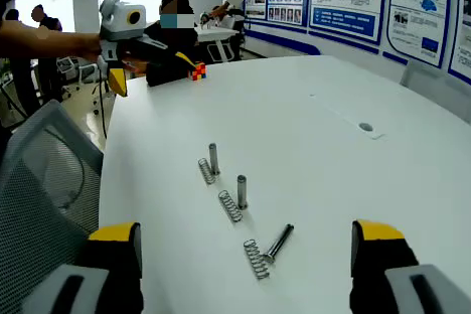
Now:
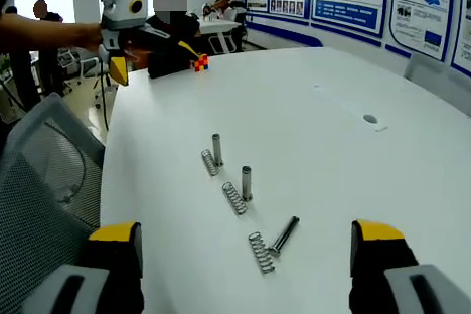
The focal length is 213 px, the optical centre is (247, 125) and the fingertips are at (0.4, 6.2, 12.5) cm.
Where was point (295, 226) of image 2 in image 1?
[290, 234]
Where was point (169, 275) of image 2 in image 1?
[169, 284]
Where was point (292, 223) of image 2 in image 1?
[286, 231]
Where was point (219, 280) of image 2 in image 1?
[216, 285]
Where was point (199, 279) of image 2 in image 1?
[196, 284]
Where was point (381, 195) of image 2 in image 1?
[377, 201]
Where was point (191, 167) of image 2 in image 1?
[188, 175]
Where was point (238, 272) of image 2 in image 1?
[233, 277]
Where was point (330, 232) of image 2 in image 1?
[326, 238]
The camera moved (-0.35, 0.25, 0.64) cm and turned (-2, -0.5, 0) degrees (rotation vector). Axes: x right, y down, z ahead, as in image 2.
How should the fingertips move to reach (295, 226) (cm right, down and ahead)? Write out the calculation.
Same point in image 1: (290, 234)
Lens distortion: too large to triangulate
Estimated depth ≈ 24.4 cm
Right of the camera ≈ 6.2 cm
Down from the camera ≈ 12.9 cm
From the fingertips = (right, down, depth) − fingertips = (6.2, 12.9, 24.4) − (0.4, 6.2, 12.5) = (5.8, 6.7, 11.9) cm
Would the fingertips close on that exact spot? no
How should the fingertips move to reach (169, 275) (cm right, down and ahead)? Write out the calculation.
Same point in image 1: (169, 284)
Lens distortion: too large to triangulate
Estimated depth ≈ 18.3 cm
Right of the camera ≈ -8.7 cm
Down from the camera ≈ 16.8 cm
From the fingertips = (right, down, depth) − fingertips = (-8.7, 16.8, 18.3) − (0.4, 6.2, 12.5) = (-9.1, 10.6, 5.8) cm
Would the fingertips close on that exact spot? no
